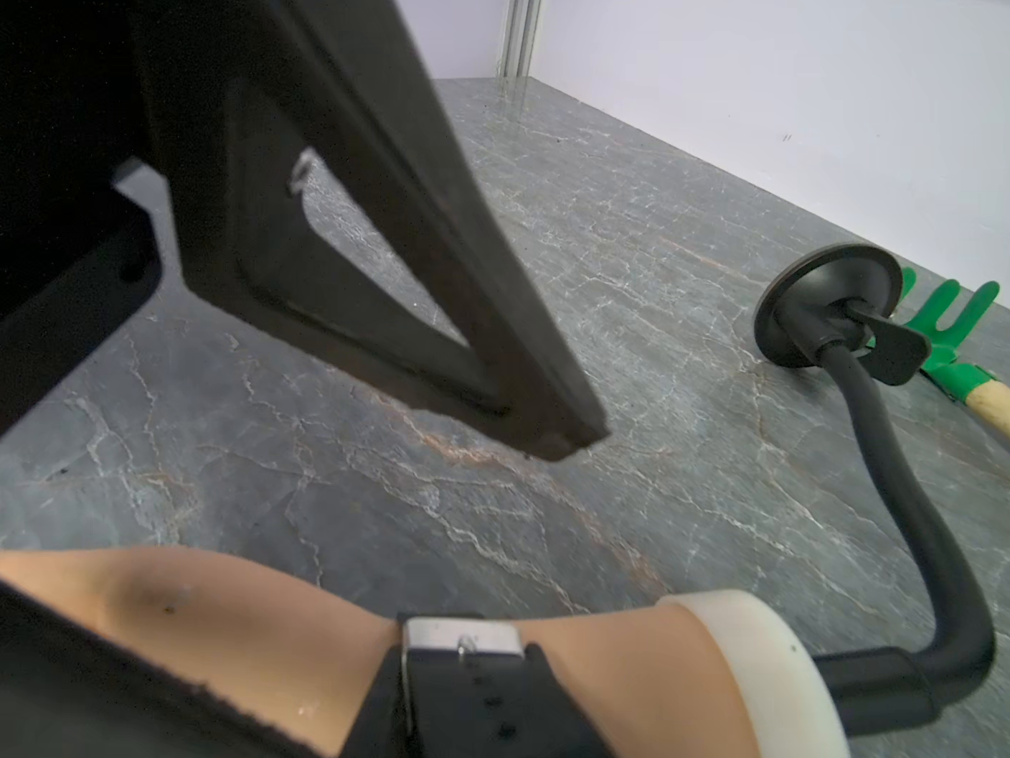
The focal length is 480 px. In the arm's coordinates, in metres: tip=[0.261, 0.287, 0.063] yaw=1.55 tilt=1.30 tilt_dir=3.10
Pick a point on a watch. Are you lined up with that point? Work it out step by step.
Watch: pixel (480, 722)
Where the gripper would land if lowered vertically: (440, 754)
Offset right in the image ≈ 0.000 m
Offset up in the image ≈ -0.016 m (as if seen from straight overhead; perspective puts the point's pixel above the landing spot)
Image right, in the arm's axes = (cos(yaw), sin(yaw)) = (cos(1.55), sin(1.55)) = (0.021, 1.000)
Image up, in the arm's axes = (-sin(yaw), cos(yaw)) = (-1.000, 0.021)
Move = offset right × image right + offset up × image up = 0.000 × (0.021, 1.000) + (-0.016) × (-1.000, 0.021) = (0.016, 0.000) m
Goal = tip + move = (0.261, 0.287) + (0.016, 0.000) = (0.277, 0.287) m
Distance to move = √(0.016² + 0.000²) = 0.016 m
Lined up (within 0.02 m)? 0.016 < 0.02, so yes
